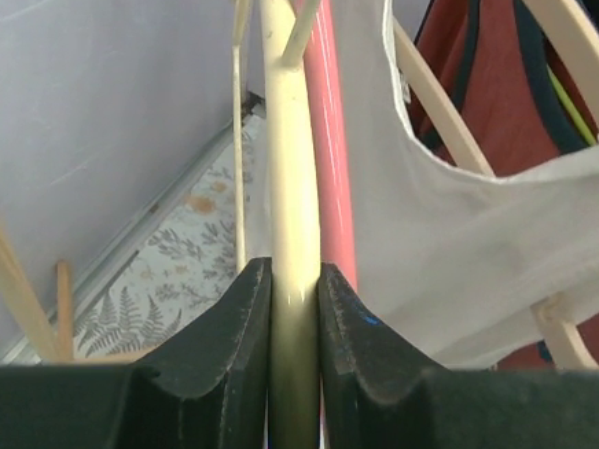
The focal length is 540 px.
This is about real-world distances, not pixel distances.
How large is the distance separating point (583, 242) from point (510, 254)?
4.3 cm

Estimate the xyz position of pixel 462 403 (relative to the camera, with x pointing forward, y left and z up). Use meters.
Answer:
(0.033, -0.010, -0.011)

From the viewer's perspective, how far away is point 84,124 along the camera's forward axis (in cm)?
53.3

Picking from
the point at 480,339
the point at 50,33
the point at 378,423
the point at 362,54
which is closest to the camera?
the point at 378,423

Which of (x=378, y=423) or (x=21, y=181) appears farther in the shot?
(x=21, y=181)

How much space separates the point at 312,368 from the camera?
0.119 m

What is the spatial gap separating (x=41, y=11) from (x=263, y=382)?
1.376ft

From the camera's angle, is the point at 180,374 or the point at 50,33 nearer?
the point at 180,374

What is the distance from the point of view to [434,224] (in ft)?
1.003

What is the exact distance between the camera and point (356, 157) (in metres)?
0.357

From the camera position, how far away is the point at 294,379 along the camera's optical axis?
4.59 inches

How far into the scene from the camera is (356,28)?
34.0 centimetres

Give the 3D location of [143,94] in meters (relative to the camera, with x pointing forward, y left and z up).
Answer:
(0.597, 0.174, 0.146)

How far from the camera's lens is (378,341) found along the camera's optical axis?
0.090 metres

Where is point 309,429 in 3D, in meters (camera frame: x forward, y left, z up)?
(0.114, -0.002, -0.043)

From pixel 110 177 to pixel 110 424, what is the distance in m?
0.631

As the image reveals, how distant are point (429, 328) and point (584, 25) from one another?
19.8cm

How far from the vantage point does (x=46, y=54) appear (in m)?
0.439

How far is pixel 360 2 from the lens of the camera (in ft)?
1.100

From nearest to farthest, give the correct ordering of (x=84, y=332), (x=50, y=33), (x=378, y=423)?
(x=378, y=423) → (x=50, y=33) → (x=84, y=332)

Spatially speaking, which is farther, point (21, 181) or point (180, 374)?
point (21, 181)

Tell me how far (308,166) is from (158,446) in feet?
0.349

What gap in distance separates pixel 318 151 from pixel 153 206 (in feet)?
2.002
